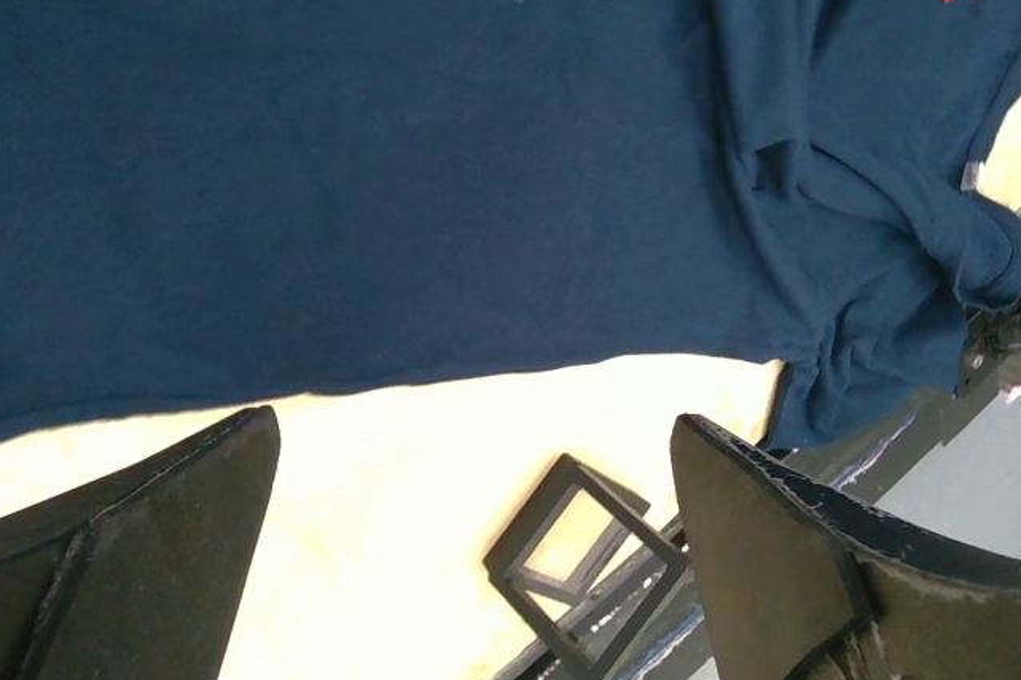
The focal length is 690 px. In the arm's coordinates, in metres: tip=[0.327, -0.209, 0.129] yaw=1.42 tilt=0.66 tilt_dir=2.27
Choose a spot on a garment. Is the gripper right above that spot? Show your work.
Garment: pixel (242, 163)
Spot straight below the gripper: (339, 278)
Error right in the image ~ -0.028 m
Error up in the image ~ 0.042 m
Image right, in the arm's axes = (cos(yaw), sin(yaw)) = (cos(1.42), sin(1.42)) = (0.150, 0.989)
Image up, in the arm's axes = (-sin(yaw), cos(yaw)) = (-0.989, 0.150)
Move = error right * image right + error up * image up = -0.028 * (0.150, 0.989) + 0.042 * (-0.989, 0.150) = (-0.046, -0.021) m
Target = tip + move = (0.327, -0.209) + (-0.046, -0.021) = (0.281, -0.230) m
Length of the move = sqrt((-0.046)**2 + (-0.021)**2) = 0.051 m
Lined up (within 0.02 m)? 0.051 >= 0.02, so no
